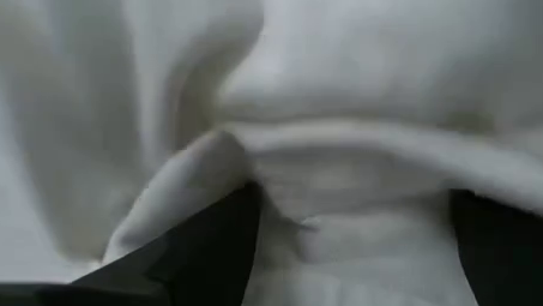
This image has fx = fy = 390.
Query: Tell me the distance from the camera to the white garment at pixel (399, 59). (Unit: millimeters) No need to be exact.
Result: Approx. 88mm
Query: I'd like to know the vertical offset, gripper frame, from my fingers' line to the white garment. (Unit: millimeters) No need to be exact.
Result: 42mm up
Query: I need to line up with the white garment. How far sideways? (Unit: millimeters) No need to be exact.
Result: 7mm right
